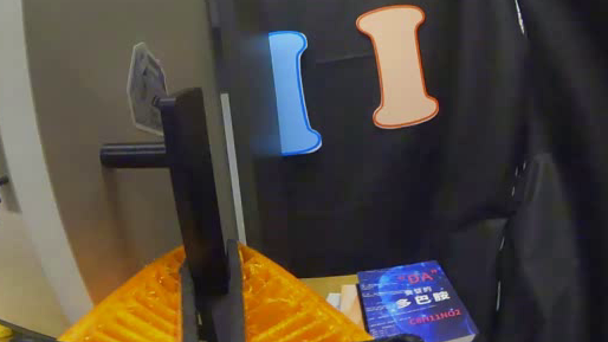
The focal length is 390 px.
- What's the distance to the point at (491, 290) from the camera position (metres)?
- Somewhere near 0.918 m.
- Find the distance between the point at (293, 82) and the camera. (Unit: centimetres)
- 82.4 cm.
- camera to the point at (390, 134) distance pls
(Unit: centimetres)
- The depth is 89.2 cm.
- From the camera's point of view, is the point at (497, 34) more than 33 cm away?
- Yes.
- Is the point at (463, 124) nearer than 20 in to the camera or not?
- No.
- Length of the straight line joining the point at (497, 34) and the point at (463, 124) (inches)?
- roughly 9.9 in
